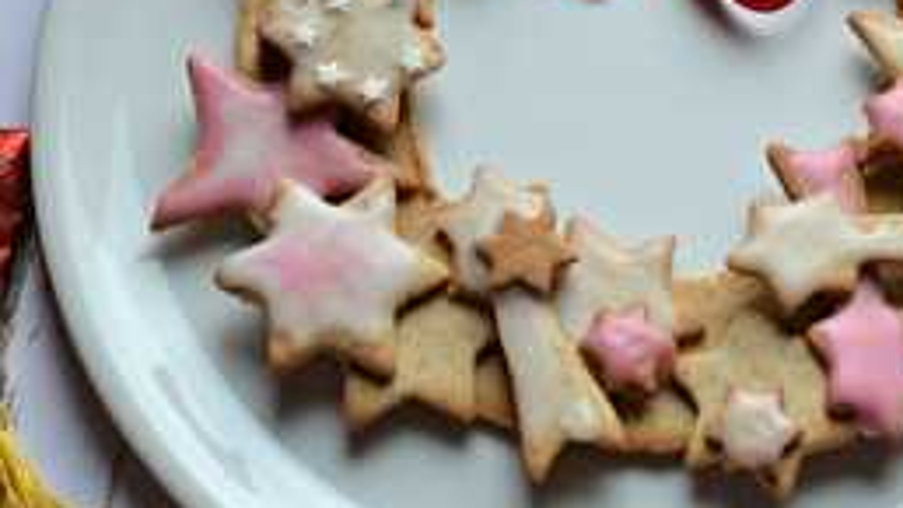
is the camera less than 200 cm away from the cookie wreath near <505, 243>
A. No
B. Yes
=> B
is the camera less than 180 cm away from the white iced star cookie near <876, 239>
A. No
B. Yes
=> B
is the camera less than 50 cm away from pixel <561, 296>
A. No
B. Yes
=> A
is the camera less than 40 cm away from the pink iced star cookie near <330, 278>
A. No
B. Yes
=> A
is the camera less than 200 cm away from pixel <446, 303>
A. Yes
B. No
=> A
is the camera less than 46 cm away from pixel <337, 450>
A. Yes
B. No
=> B
